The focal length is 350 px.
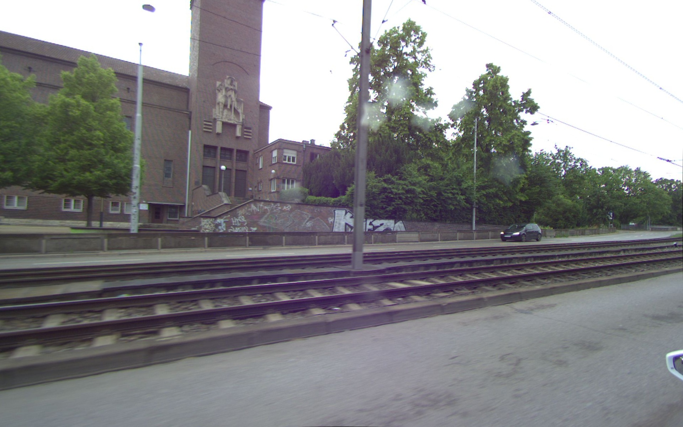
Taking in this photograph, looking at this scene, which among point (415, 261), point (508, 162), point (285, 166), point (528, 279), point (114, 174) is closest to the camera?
point (528, 279)

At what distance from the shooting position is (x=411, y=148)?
3270cm

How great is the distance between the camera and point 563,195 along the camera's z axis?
5946 cm

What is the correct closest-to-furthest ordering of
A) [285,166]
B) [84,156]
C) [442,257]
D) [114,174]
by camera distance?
[442,257] < [84,156] < [114,174] < [285,166]

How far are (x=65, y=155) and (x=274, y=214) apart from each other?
14.8 metres

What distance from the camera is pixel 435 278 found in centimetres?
824

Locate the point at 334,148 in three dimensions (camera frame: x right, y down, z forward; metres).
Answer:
(-0.95, -6.48, 34.80)

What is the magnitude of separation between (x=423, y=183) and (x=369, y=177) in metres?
5.20

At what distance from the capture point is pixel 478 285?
282 inches

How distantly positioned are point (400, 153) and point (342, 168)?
4849mm

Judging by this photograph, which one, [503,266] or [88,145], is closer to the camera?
[503,266]

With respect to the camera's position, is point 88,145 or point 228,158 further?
point 228,158

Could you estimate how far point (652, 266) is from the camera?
389 inches

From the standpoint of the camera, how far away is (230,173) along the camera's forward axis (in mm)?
43085

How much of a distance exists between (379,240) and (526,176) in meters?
20.6

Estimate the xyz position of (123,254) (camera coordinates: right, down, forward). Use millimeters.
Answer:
(-8837, 1465, 14054)

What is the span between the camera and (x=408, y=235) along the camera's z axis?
25.3 metres

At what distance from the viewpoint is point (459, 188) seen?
3082 centimetres

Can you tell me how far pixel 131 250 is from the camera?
15.7m

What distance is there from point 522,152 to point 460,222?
10.6m

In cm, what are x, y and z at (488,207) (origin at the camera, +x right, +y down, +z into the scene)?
(1374, -74, 3326)

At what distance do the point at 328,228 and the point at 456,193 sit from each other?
13074 mm
